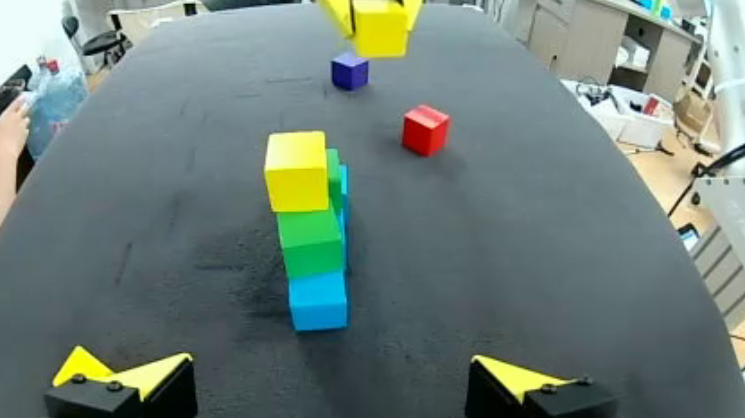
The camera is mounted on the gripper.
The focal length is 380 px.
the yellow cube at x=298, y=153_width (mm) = 31
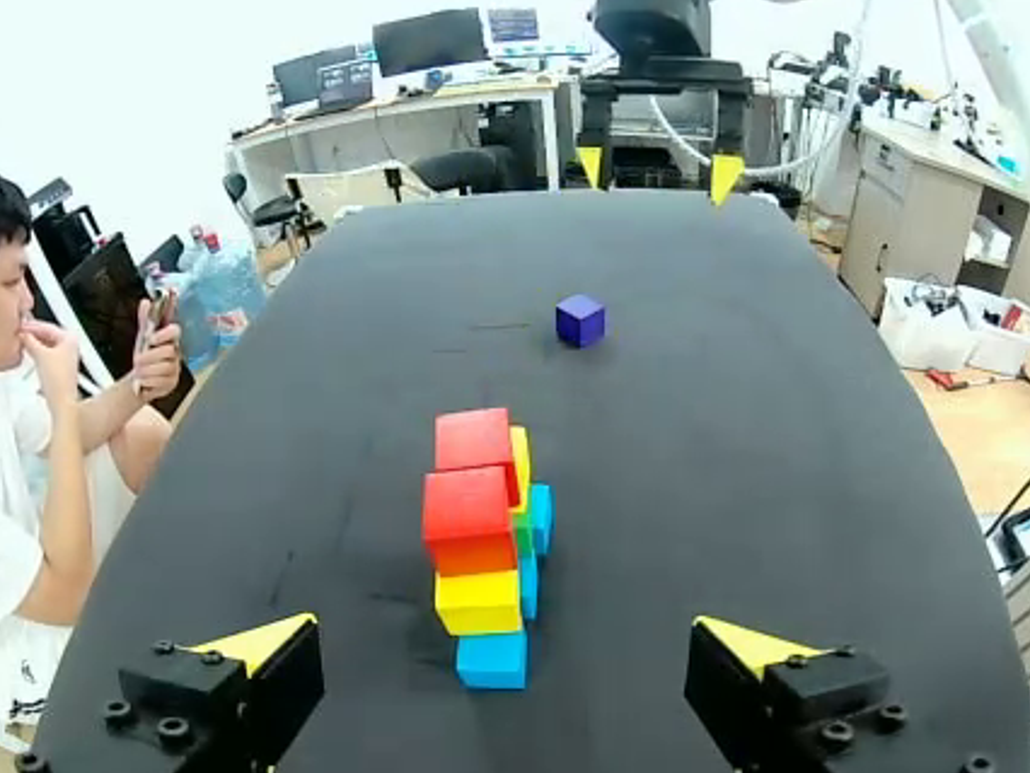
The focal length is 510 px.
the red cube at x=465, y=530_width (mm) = 30
